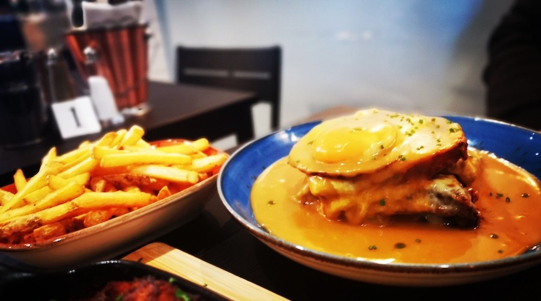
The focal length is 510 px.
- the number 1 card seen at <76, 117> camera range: 0.579 m.
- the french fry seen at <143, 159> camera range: 0.368 m.
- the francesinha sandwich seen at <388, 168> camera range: 0.322 m.
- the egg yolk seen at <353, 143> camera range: 0.336 m.
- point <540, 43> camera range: 0.739 m.
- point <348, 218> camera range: 0.334 m.
